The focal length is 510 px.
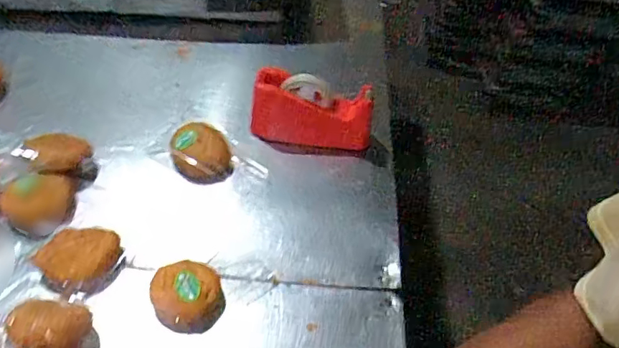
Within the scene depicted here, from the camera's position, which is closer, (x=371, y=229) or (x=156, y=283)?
(x=156, y=283)

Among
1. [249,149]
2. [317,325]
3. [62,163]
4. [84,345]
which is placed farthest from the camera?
[249,149]

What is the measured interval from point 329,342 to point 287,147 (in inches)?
13.83

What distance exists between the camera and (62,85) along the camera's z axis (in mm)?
940

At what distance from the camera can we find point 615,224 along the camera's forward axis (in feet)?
1.421

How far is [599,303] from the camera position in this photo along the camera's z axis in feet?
1.369

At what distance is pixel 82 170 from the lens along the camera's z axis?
2.532 ft

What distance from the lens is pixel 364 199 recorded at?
0.829m

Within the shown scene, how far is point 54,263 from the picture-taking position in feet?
2.157

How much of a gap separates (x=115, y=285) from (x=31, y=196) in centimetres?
20.4

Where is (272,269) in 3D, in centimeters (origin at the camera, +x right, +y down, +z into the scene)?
(-5.3, 13.7, 73.2)

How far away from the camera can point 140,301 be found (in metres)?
0.673

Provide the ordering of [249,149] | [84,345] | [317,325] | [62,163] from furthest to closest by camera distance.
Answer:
[249,149]
[62,163]
[317,325]
[84,345]

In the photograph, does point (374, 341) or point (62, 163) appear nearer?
point (374, 341)

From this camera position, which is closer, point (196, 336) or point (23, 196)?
point (196, 336)

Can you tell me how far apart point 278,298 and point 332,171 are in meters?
0.250

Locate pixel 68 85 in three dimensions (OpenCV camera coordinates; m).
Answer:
(-0.449, -0.164, 0.941)

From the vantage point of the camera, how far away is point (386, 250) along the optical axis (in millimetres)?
758

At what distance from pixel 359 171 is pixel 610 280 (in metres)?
0.483

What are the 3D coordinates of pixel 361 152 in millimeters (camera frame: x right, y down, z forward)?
(87, -37, 875)

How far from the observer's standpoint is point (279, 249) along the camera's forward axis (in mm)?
752

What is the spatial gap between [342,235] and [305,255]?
68mm

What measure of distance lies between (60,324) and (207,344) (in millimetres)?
181
